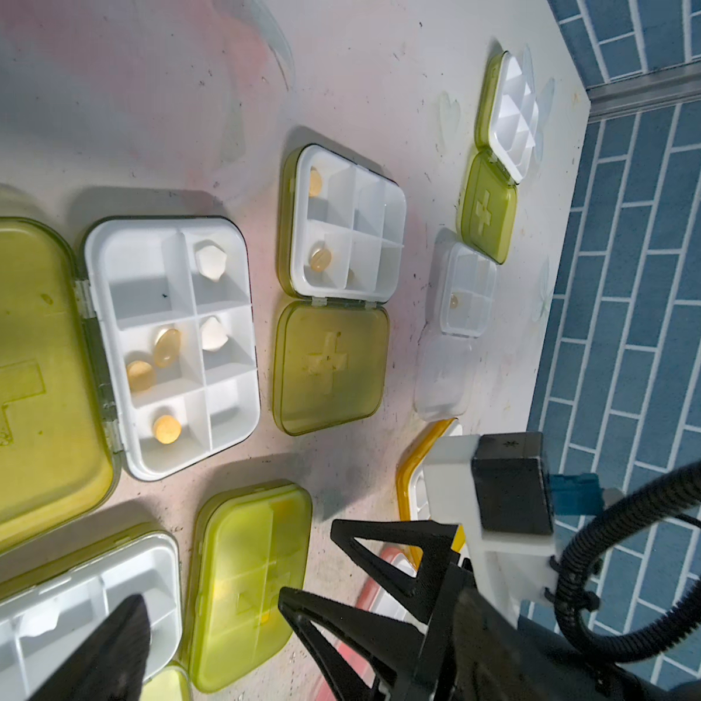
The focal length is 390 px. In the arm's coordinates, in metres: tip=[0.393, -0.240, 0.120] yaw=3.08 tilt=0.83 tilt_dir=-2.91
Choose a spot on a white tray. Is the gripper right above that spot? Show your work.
White tray: pixel (44, 618)
Spot straight below the gripper: (137, 469)
Error right in the picture ≈ -0.037 m
Error up in the picture ≈ -0.046 m
Picture right, in the arm's axes = (cos(yaw), sin(yaw)) = (cos(3.08), sin(3.08)) = (-0.998, 0.062)
Picture up, in the arm's axes = (-sin(yaw), cos(yaw)) = (-0.062, -0.998)
Move = error right × picture right + error up × picture up = -0.037 × (-0.998, 0.062) + (-0.046) × (-0.062, -0.998) = (0.040, 0.044) m
Goal = tip + move = (0.393, -0.240) + (0.040, 0.044) = (0.433, -0.196) m
Length of the move = √(0.040² + 0.044²) = 0.059 m
Lined up (within 0.02 m)? 0.059 ≥ 0.02, so no
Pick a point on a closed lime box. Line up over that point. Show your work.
Closed lime box: pixel (249, 577)
Spot straight below the gripper: (137, 469)
Error right in the picture ≈ 0.055 m
Error up in the picture ≈ -0.082 m
Picture right, in the arm's axes = (cos(yaw), sin(yaw)) = (cos(3.08), sin(3.08)) = (-0.998, 0.062)
Picture up, in the arm's axes = (-sin(yaw), cos(yaw)) = (-0.062, -0.998)
Move = error right × picture right + error up × picture up = 0.055 × (-0.998, 0.062) + (-0.082) × (-0.062, -0.998) = (-0.050, 0.085) m
Goal = tip + move = (0.393, -0.240) + (-0.050, 0.085) = (0.343, -0.155) m
Length of the move = √((-0.050)² + 0.085²) = 0.099 m
Already lined up (within 0.02 m)? 0.099 ≥ 0.02, so no
